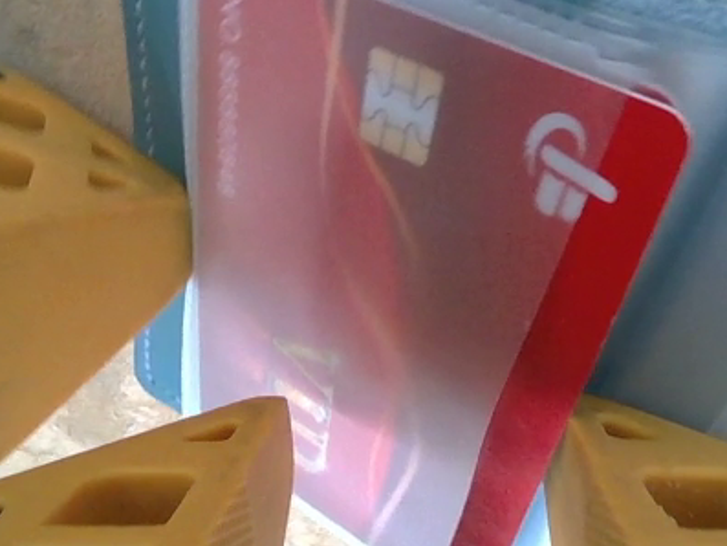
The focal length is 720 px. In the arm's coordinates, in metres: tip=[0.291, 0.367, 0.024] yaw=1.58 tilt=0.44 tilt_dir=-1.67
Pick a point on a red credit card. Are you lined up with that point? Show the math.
Red credit card: pixel (383, 264)
Where the gripper would land: (420, 428)
Gap right in the picture: about -0.004 m
Gap up in the picture: about 0.024 m
Picture right, in the arm's axes = (cos(yaw), sin(yaw)) = (cos(1.58), sin(1.58)) = (-0.009, 1.000)
Picture up, in the arm's axes = (-sin(yaw), cos(yaw)) = (-1.000, -0.009)
Move = gap right * picture right + gap up * picture up = -0.004 * (-0.009, 1.000) + 0.024 * (-1.000, -0.009) = (-0.024, -0.004) m
Goal = tip + move = (0.291, 0.367) + (-0.024, -0.004) = (0.267, 0.363) m
Length of the move = sqrt((-0.024)^2 + (-0.004)^2) = 0.024 m
Lined up (within 0.02 m)? 0.024 >= 0.02, so no
